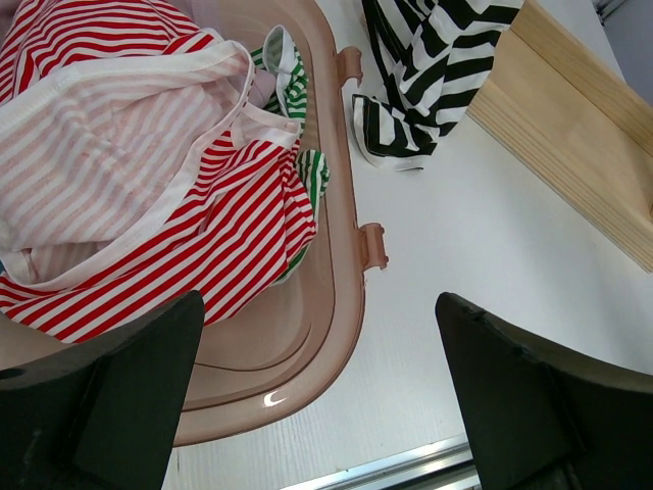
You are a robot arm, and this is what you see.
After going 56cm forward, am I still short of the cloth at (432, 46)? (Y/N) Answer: N
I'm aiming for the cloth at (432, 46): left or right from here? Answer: That's right.
